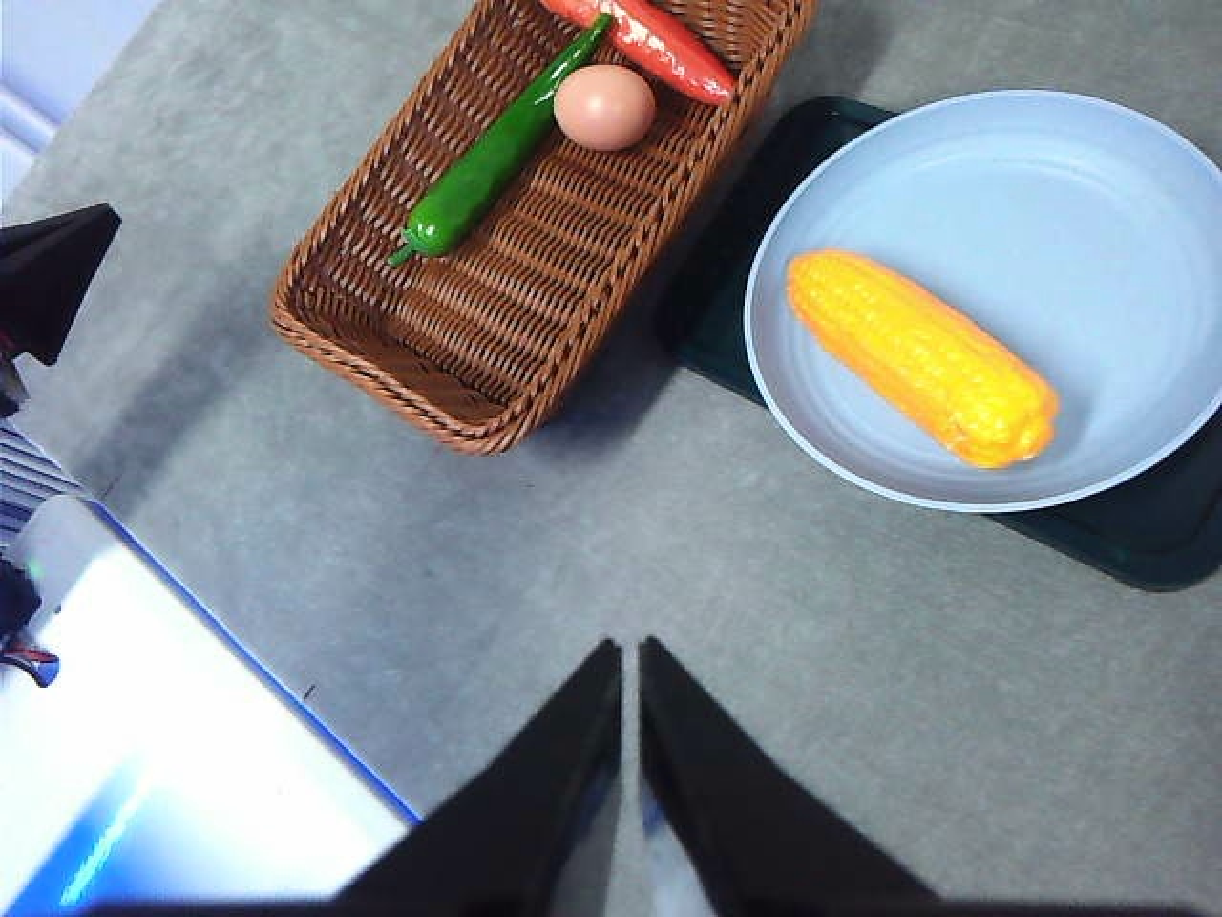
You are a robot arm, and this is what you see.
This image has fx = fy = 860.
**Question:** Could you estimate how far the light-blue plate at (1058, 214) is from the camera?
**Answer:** 0.383 m

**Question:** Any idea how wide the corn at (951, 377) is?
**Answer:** 0.043 m

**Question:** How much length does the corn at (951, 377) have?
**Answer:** 0.132 m

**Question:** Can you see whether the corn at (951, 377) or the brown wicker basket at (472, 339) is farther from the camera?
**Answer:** The brown wicker basket

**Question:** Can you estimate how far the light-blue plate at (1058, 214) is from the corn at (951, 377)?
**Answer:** 0.114 m

